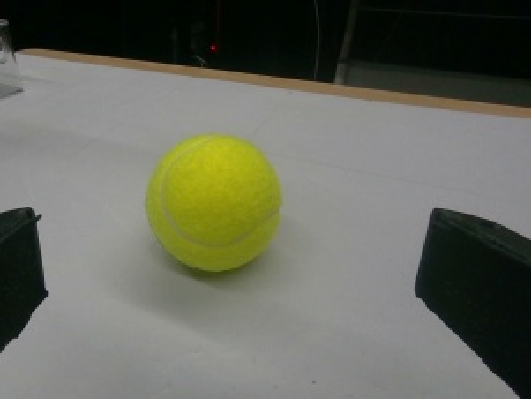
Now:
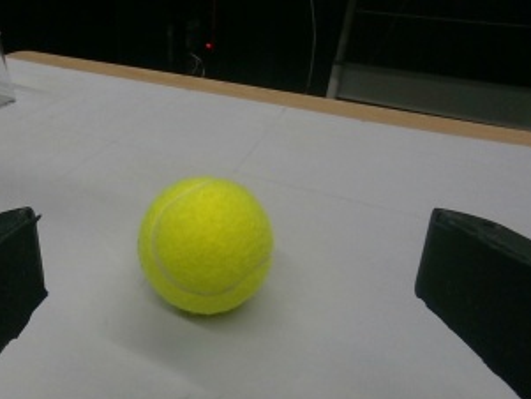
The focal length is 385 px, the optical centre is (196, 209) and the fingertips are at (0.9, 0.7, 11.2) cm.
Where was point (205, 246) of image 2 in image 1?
[214, 195]
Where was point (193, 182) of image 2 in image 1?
[200, 138]
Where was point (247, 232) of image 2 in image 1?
[256, 182]
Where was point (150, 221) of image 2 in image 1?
[159, 175]
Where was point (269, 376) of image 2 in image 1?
[279, 330]
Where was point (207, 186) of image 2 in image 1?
[214, 139]
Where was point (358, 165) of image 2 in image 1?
[366, 139]
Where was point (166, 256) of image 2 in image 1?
[175, 208]
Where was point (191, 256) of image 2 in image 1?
[200, 206]
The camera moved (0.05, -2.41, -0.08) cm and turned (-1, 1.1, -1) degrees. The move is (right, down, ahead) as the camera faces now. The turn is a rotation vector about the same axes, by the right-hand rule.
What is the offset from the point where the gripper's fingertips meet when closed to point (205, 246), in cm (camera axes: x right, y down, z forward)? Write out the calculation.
Same point in image 1: (214, 195)
Lens distortion: small
With the camera's turn undone = (214, 195) rotated by (1, -1.1, 1) degrees = (207, 189)
Parallax in y = 189 - 246 = -57 px
Pixels from centre = 189 - 209 = -20 px
Depth = (focal length × move down - pixels from centre × move ahead) / parallax = (385 × (-2.41) - (-20) × (-0.08)) / (-57) = (-927.85 - 1.6) / (-57) = -929.45 / (-57) = 16.3 cm
Right of the camera = (x - centre x) × depth / focal length = (205 - 196) × 16.3 / 385 = 0.4 cm
Down from the camera = (y - centre y) × depth / focal length = (246 - 209) × 16.3 / 385 = 1.6 cm
From the fingertips = (right, down, depth) - fingertips = (0.4, 1.6, 16.3) - (0.9, 0.7, 11.2) = (-0.5, 0.9, 5.1) cm
Between the fingers? no
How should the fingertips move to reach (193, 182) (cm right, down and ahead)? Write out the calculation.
Same point in image 1: (200, 138)
Lens distortion: small
With the camera's turn undone = (200, 138) rotated by (1, -1.1, 1) degrees = (194, 131)
Parallax in y = 131 - 182 = -51 px
Pixels from centre = 131 - 209 = -78 px
Depth = (focal length × move down - pixels from centre × move ahead) / parallax = (385 × (-2.41) - (-78) × (-0.08)) / (-51) = (-927.85 - 6.24) / (-51) = -934.09 / (-51) = 18.3 cm
Right of the camera = (x - centre x) × depth / focal length = (193 - 196) × 18.3 / 385 = -0.1 cm
Down from the camera = (y - centre y) × depth / focal length = (182 - 209) × 18.3 / 385 = -1.3 cm
From the fingertips = (right, down, depth) - fingertips = (-0.1, -1.3, 18.3) - (0.9, 0.7, 11.2) = (-1.0, -2.0, 7.1) cm
Between the fingers? no
